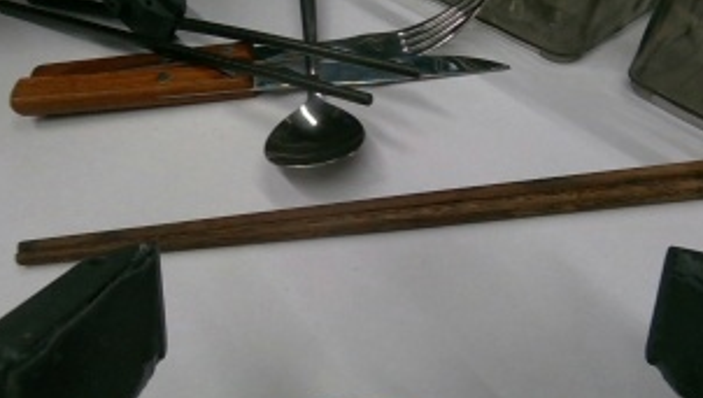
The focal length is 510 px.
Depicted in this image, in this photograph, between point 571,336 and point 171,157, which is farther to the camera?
point 171,157

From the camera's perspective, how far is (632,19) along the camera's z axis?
0.228m

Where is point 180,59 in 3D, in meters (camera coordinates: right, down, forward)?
(-0.074, -0.060, 0.220)

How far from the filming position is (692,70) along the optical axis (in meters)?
0.177

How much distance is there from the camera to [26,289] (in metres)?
0.157

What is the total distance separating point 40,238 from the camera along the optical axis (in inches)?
6.75

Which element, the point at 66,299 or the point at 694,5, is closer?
the point at 66,299

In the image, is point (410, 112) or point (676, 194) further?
point (410, 112)

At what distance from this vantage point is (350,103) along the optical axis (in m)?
0.207

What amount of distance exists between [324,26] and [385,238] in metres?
0.132

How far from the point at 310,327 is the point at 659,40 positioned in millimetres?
159

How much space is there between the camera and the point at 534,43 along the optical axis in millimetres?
219

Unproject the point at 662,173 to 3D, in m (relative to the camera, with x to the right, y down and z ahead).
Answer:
(0.102, -0.008, 0.165)

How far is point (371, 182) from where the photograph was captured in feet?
0.581

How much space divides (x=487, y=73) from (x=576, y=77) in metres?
0.035

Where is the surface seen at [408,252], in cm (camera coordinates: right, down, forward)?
(1.8, 1.7, 15.6)

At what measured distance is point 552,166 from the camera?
0.176 metres

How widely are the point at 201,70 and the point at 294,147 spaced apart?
67 millimetres

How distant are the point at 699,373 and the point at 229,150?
6.38 inches

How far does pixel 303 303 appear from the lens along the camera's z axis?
14.7 cm

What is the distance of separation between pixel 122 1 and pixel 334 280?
0.167 meters

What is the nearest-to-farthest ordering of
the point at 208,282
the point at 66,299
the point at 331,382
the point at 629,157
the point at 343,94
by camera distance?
the point at 66,299, the point at 331,382, the point at 208,282, the point at 629,157, the point at 343,94

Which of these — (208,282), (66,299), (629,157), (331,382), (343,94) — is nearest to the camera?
(66,299)
